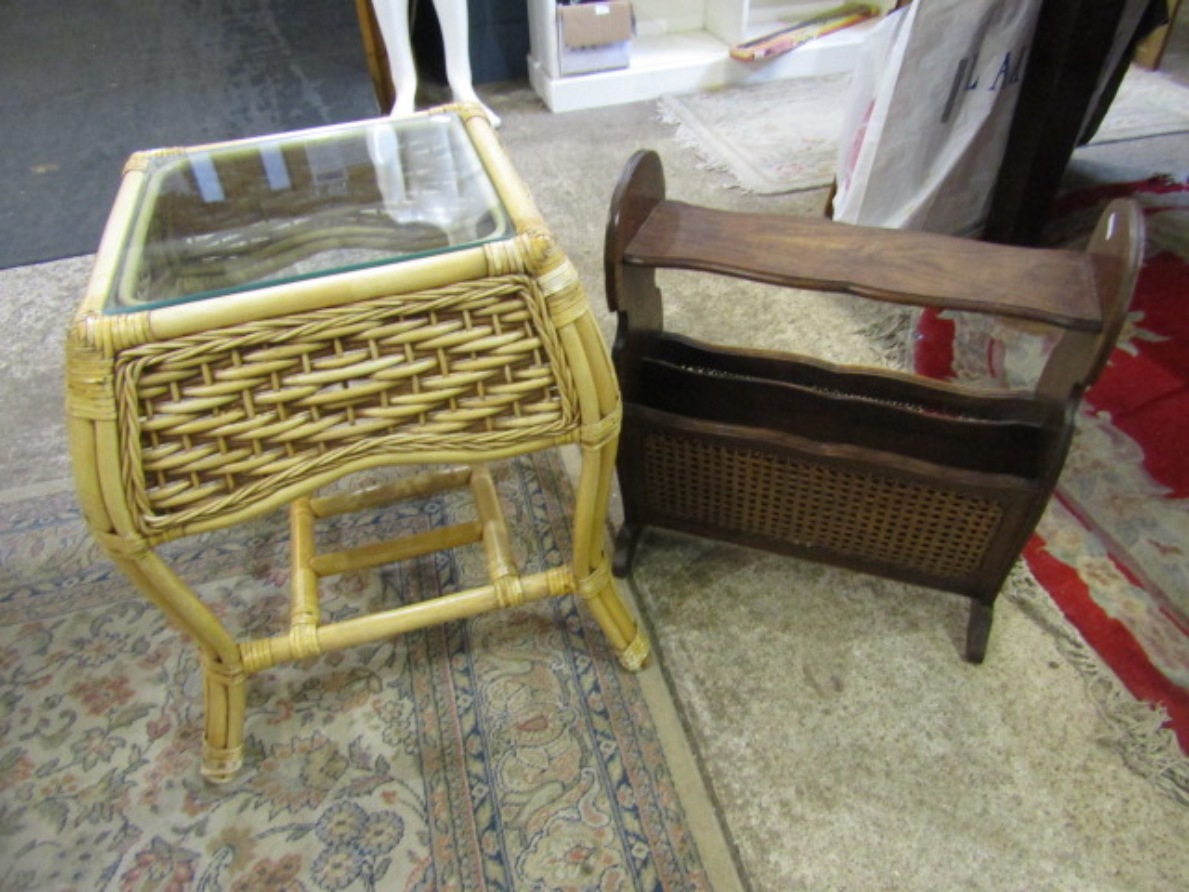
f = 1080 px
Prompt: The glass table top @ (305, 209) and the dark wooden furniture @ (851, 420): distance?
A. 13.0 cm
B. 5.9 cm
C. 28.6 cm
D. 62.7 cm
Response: D

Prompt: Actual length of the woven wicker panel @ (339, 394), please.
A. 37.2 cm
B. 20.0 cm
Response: A

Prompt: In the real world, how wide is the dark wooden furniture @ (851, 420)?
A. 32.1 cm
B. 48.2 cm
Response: B

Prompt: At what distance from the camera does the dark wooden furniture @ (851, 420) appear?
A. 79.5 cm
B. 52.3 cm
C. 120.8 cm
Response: C

